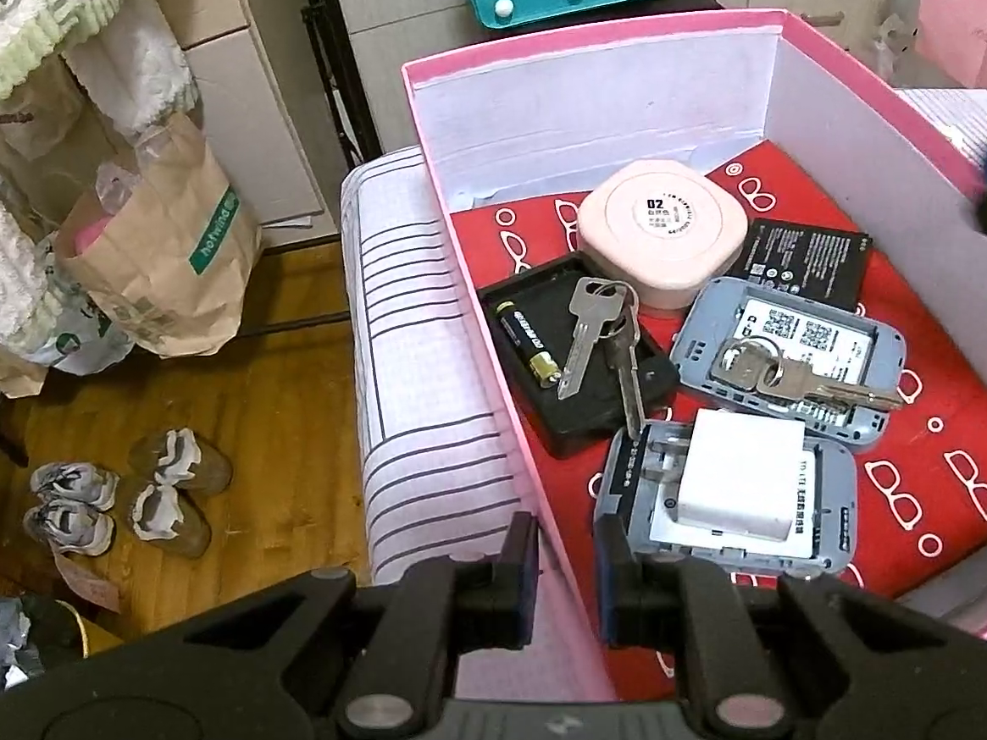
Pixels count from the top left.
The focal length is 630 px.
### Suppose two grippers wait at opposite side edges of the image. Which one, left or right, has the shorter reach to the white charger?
right

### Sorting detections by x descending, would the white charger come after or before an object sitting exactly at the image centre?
before

